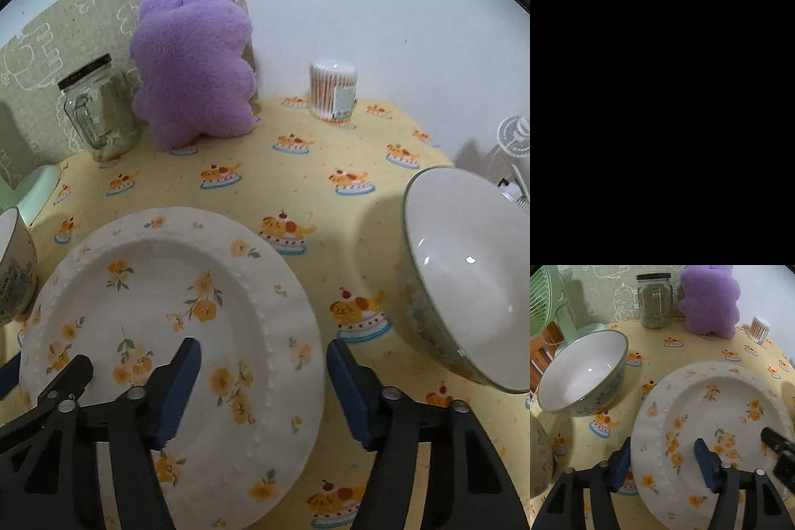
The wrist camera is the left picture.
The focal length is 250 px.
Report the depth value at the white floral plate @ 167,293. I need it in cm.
15.1 cm

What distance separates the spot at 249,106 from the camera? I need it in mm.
231 mm

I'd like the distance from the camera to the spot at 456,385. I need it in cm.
11.2 cm

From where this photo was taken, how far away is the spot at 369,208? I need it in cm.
18.4 cm

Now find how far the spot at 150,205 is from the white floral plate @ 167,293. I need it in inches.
4.0 in

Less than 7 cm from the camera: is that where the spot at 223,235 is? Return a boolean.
False

